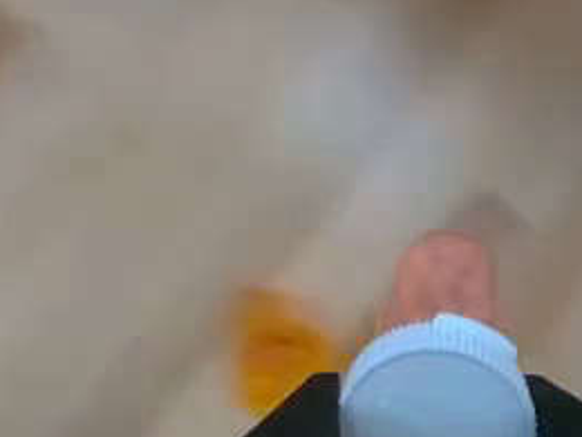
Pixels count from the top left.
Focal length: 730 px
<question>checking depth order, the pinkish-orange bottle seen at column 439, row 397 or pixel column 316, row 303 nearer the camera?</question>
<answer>the pinkish-orange bottle seen at column 439, row 397</answer>
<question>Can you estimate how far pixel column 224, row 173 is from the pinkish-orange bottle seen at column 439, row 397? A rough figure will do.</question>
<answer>10 inches</answer>
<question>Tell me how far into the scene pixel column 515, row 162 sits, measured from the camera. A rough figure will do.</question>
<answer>14 inches</answer>
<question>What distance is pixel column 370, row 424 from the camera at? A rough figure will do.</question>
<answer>4 inches</answer>
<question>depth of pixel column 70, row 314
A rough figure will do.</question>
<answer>13 inches</answer>
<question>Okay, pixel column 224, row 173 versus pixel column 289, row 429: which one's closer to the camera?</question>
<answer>pixel column 289, row 429</answer>
